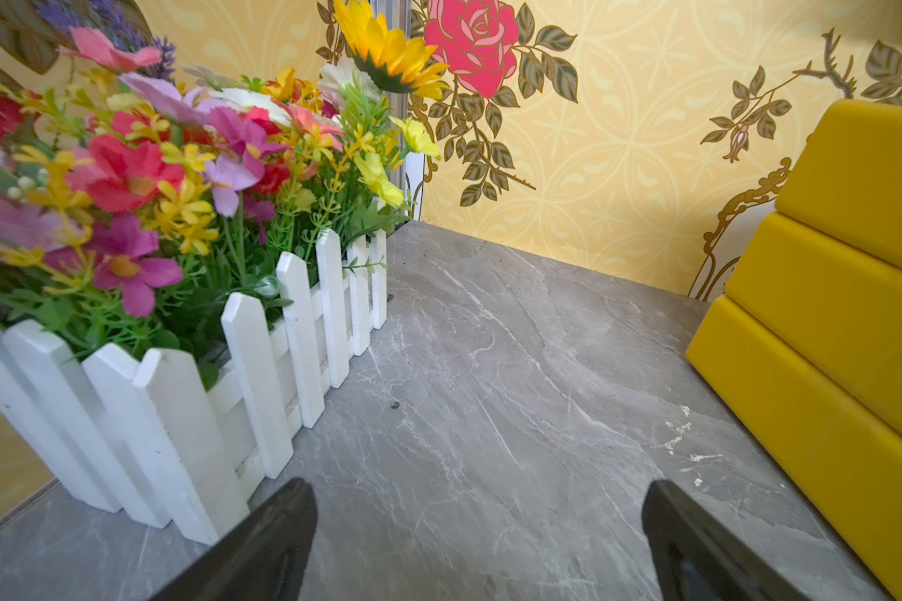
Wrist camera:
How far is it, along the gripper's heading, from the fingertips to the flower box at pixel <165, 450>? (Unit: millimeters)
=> 34 mm
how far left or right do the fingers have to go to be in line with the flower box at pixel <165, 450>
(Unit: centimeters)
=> left 12.0 cm
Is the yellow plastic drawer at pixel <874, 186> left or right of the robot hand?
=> right
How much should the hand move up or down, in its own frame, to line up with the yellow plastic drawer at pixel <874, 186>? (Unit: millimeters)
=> up 51 mm
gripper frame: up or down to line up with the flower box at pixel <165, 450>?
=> down
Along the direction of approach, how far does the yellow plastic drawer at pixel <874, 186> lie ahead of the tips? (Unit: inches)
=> 6.2 in
